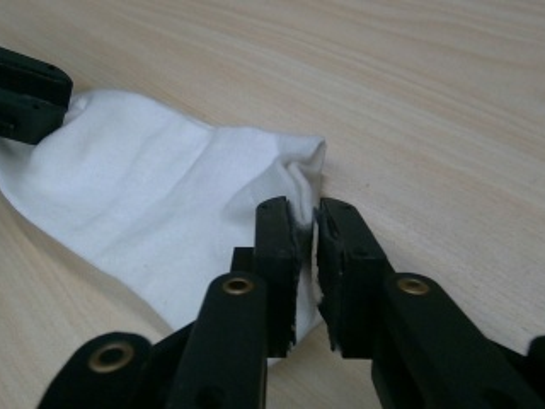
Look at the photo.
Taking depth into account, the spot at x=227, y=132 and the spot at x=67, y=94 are 93 mm apart.
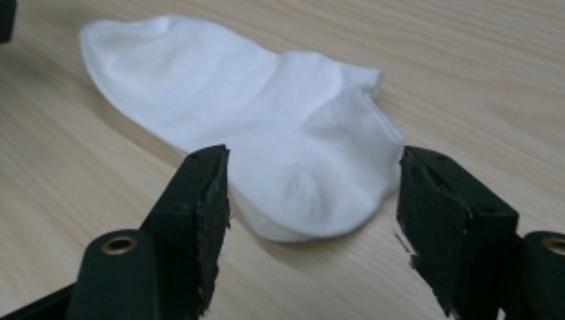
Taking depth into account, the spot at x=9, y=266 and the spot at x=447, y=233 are 172 mm apart.
